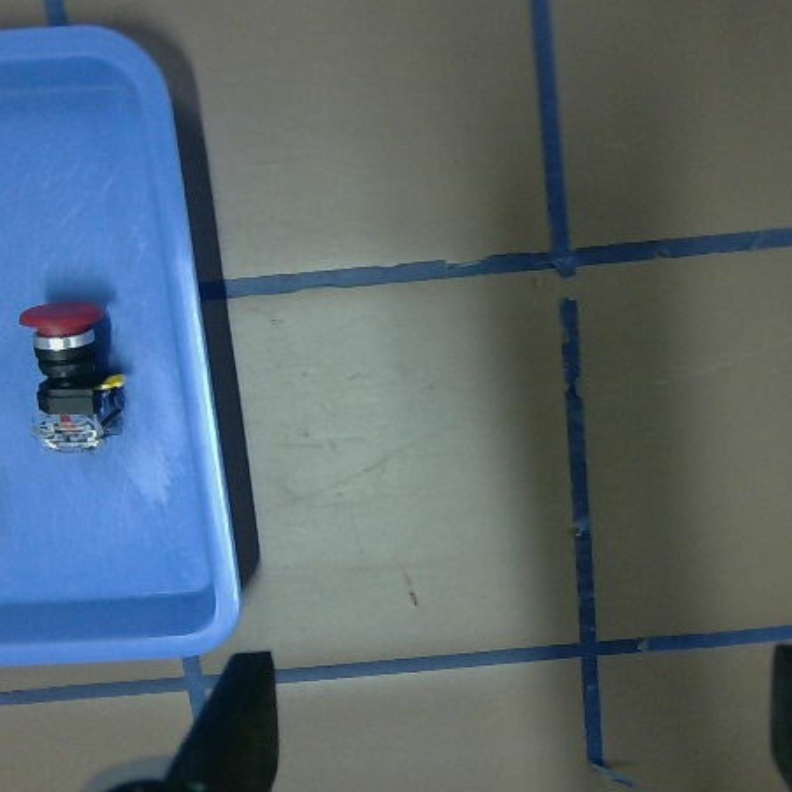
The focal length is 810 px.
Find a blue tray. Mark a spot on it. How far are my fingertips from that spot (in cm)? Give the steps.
Where the fingertips would meet: at (517, 665), depth ≈ 16.0 cm
Blue tray: at (34, 164), depth ≈ 38.9 cm
Ahead = object depth − fingertip depth = 38.9 − 16.0 = 22.9 cm
Right of the fingertips ≈ -21.5 cm
Down from the fingertips ≈ -15.7 cm
Total distance = √(ahead² + right² + down²) = √(22.9² + (-21.5)² + (-15.7)²) = 35.1 cm
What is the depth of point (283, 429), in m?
0.430
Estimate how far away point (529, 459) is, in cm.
43.9
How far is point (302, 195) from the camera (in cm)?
39.8
